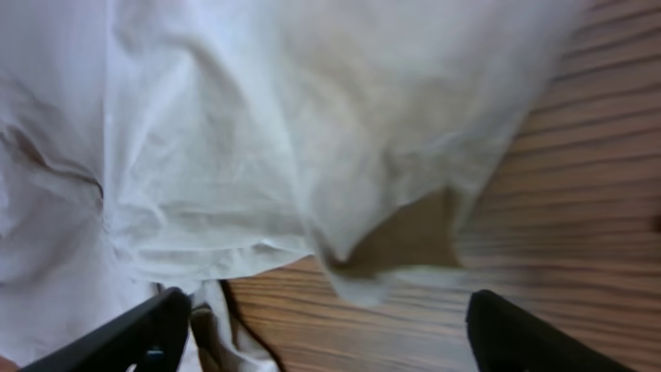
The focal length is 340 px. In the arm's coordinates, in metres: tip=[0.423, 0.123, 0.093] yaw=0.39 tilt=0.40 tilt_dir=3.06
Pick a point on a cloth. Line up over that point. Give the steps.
Cloth: pixel (240, 135)
Spot straight below the gripper: (392, 204)
Gap right in the picture ≈ -0.096 m
Gap up in the picture ≈ 0.034 m
Picture right, in the arm's axes = (cos(yaw), sin(yaw)) = (cos(0.39), sin(0.39)) = (0.925, 0.380)
Picture up, in the arm's axes = (-sin(yaw), cos(yaw)) = (-0.380, 0.925)
Move = gap right × picture right + gap up × picture up = -0.096 × (0.925, 0.380) + 0.034 × (-0.380, 0.925) = (-0.102, -0.005) m
Target = tip + move = (0.423, 0.123) + (-0.102, -0.005) = (0.321, 0.118) m
Distance to move = √((-0.102)² + (-0.005)²) = 0.102 m
Lined up already (within 0.02 m)? 0.102 ≥ 0.02, so no
